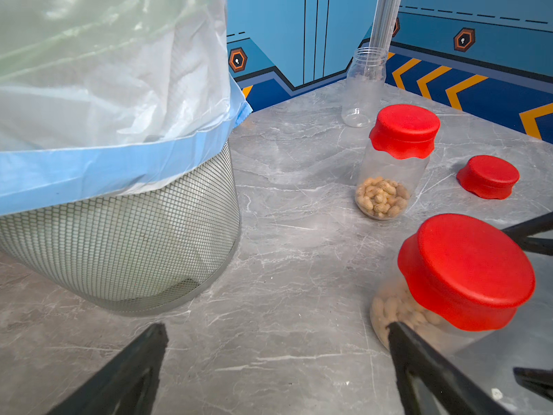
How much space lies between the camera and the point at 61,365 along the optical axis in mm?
240

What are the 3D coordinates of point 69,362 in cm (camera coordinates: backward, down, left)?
(-24.0, 14.8, 21.0)

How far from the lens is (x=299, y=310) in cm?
26.0

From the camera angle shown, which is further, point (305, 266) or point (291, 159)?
point (291, 159)

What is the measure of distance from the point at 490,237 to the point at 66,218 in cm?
27.4

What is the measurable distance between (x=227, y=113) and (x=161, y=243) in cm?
11.3

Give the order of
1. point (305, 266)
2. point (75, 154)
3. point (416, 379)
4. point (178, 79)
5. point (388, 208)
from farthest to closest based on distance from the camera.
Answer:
point (388, 208), point (305, 266), point (178, 79), point (75, 154), point (416, 379)

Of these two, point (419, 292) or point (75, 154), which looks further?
point (419, 292)

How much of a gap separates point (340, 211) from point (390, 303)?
16.6 centimetres

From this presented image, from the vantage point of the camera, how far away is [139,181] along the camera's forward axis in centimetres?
13.7

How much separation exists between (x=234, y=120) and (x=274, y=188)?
8.02 inches

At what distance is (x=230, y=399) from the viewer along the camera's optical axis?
213 millimetres

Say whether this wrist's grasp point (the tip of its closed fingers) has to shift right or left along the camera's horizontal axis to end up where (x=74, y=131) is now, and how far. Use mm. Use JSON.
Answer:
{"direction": "left", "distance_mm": 91}

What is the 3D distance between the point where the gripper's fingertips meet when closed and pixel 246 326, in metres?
0.17

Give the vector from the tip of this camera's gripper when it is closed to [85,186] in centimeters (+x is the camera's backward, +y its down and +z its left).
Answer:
(-2.1, -5.9, 9.6)

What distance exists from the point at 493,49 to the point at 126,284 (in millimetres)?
789

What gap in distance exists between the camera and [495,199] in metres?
0.35

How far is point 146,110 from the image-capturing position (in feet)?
0.39

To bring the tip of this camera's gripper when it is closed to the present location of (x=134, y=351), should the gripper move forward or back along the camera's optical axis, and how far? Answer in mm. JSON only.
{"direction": "back", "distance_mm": 20}

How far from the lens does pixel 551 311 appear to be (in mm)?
243

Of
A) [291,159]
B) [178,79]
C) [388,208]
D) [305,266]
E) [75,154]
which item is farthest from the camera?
[291,159]

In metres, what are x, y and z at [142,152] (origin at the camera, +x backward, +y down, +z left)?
(-0.125, -0.028, 0.072)

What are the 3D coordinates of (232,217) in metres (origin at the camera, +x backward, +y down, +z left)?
(-0.280, 0.011, 0.053)

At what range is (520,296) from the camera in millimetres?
131

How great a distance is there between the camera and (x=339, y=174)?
406mm

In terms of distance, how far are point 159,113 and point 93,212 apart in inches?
2.95

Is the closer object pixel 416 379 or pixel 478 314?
pixel 416 379
